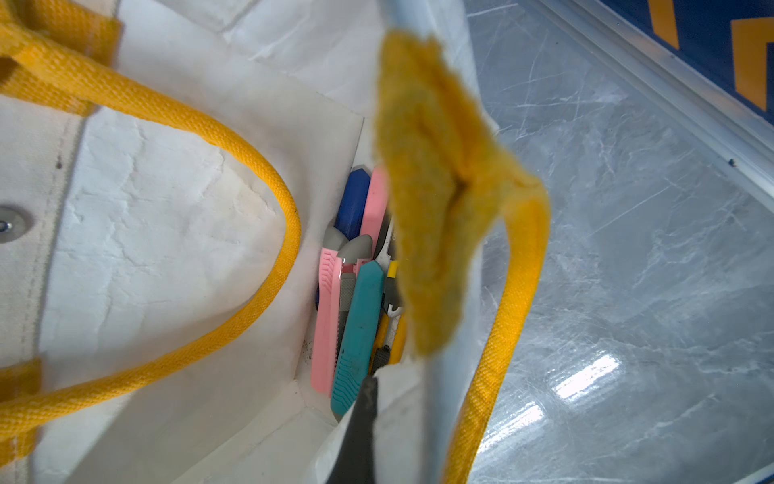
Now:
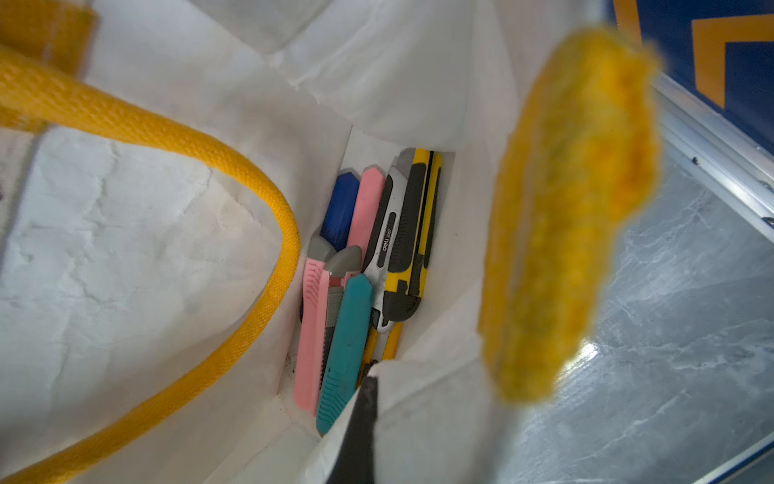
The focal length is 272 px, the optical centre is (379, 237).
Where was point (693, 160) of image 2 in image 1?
[730, 162]
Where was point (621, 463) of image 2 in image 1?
[642, 464]
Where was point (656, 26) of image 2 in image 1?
[690, 26]
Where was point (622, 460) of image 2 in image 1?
[643, 461]
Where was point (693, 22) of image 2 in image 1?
[732, 22]
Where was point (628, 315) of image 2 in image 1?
[654, 315]
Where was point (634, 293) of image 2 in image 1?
[661, 292]
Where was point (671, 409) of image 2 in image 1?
[697, 413]
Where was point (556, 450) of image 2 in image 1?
[573, 446]
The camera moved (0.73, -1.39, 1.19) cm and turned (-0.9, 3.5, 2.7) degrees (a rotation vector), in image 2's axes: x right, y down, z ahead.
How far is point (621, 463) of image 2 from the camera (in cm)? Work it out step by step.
In image 1: (642, 464)
Lens distortion: small, but non-square pixels can throw off triangulation
Depth by eye ≈ 21.2 cm
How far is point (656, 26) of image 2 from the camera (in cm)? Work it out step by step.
In image 1: (690, 26)
Lens distortion: small, but non-square pixels can throw off triangulation
Depth by eye ≈ 23.3 cm
